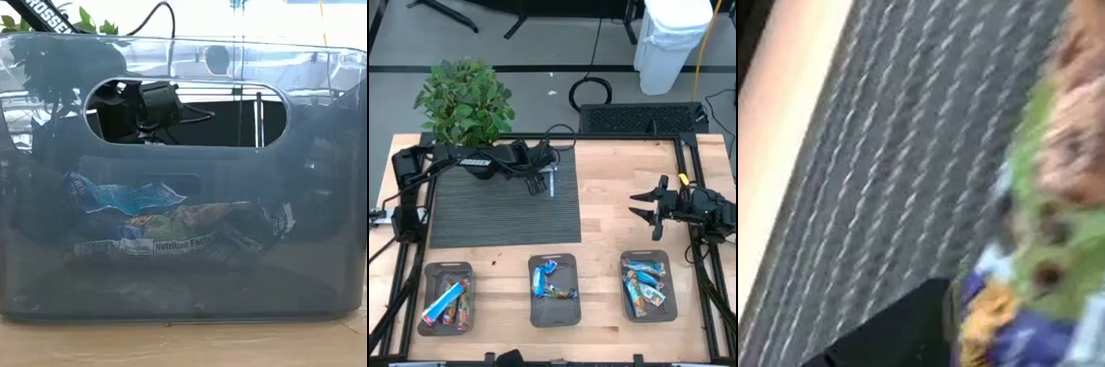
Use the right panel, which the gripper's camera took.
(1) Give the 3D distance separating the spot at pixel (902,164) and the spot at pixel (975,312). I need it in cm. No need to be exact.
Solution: Roughly 5 centimetres in a straight line.
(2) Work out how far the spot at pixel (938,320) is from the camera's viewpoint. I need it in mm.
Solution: Roughly 92 millimetres from the viewpoint.
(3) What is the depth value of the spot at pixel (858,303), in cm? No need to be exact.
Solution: Its depth is about 17 centimetres.
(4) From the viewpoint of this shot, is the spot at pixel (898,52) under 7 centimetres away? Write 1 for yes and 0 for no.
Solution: 0
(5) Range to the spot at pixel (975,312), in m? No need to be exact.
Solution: Approximately 0.14 metres.
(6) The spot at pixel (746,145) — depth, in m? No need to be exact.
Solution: 0.19 metres from the camera.
